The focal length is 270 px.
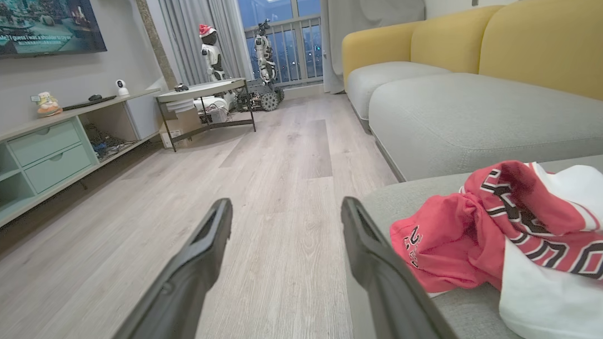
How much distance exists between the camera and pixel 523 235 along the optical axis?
263 mm

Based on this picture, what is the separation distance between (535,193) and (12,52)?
2303mm

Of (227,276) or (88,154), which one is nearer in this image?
(227,276)

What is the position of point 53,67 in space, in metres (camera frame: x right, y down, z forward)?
(-1.680, -0.689, 1.732)

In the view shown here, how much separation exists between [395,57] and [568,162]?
231.7 cm

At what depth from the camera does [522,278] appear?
25.1cm

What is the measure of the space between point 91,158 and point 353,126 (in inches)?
68.36

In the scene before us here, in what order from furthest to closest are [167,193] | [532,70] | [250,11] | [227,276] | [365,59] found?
[250,11] → [365,59] → [167,193] → [532,70] → [227,276]

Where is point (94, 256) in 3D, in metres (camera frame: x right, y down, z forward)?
(-0.832, 0.352, 1.066)

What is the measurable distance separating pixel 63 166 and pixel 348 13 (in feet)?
9.84

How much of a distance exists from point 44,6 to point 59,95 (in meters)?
0.57

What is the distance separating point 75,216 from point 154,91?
124.2 centimetres

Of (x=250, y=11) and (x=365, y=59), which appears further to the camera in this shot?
(x=250, y=11)

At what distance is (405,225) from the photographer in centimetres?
37.6

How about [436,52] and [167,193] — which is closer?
[167,193]

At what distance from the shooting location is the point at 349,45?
104.23 inches

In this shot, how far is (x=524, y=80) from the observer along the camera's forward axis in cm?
120.7

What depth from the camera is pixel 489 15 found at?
4.819 ft

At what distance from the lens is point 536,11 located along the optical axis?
3.668ft

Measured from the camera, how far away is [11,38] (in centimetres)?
142.3

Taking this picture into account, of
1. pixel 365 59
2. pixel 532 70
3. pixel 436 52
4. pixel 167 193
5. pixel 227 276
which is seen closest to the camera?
pixel 227 276

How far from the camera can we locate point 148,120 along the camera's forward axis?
212.4 centimetres

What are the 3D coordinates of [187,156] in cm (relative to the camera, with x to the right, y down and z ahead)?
(-86.7, -9.7, 205.2)
